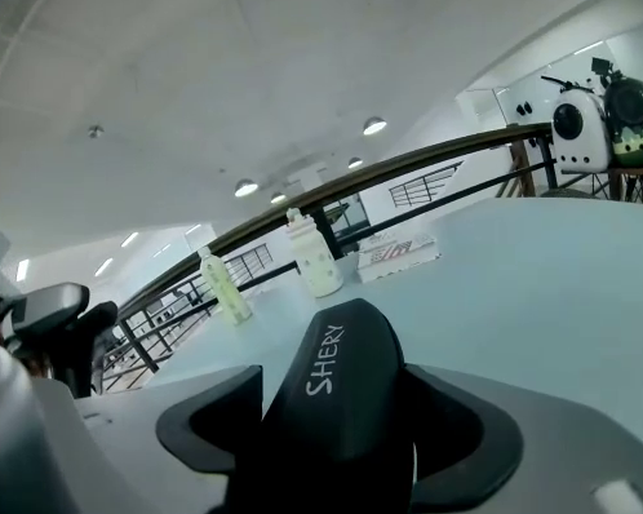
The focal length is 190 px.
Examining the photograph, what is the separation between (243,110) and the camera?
2904 mm

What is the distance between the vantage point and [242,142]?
3631 mm

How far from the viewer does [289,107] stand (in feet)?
11.123

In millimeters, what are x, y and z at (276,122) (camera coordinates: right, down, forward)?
(-946, -2818, 3618)

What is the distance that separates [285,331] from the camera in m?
0.346

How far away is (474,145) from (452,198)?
0.281m

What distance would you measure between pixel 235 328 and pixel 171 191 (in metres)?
4.282

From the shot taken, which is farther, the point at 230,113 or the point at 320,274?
the point at 230,113

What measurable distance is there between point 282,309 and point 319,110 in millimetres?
4719

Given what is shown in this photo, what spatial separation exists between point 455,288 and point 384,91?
504.8 centimetres

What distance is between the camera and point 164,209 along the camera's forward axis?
3.480 meters

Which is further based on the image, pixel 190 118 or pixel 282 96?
pixel 282 96

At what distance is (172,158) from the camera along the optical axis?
2.801 meters

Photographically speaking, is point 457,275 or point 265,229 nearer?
point 457,275

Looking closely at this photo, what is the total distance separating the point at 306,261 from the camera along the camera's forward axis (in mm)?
400

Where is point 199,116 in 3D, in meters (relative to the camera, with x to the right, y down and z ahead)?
(-1.954, -2.247, 2.494)

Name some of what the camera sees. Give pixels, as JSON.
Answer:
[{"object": "case", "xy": [338, 373]}]

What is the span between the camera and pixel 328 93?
3.372 metres
